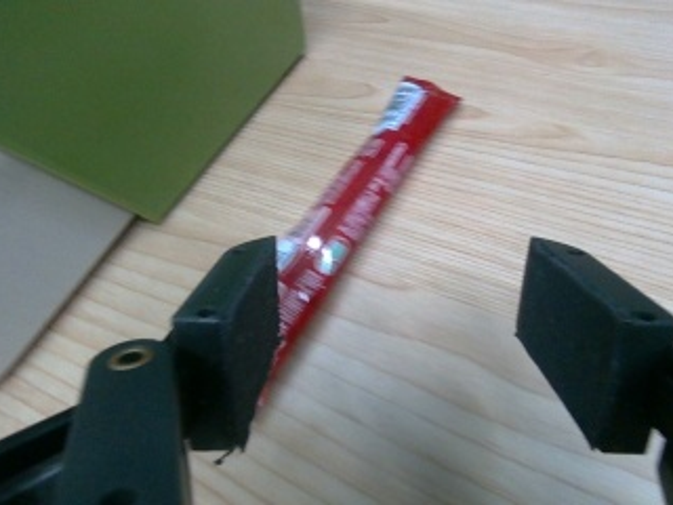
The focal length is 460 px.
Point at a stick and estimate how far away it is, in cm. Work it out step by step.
Position in the image: (362, 198)
Opposite edges: (305, 215), (356, 248)
Size in the image = sqrt((356 - 305)**2 + (248 - 215)**2) = 61 px
Actual size ~ 2.0 cm
Distance from the camera = focal length * actual size / size in the image = 460 * 2.0 / 61 = 15.1 cm
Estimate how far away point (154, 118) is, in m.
0.142
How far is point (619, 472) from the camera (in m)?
0.109
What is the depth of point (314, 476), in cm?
11.1
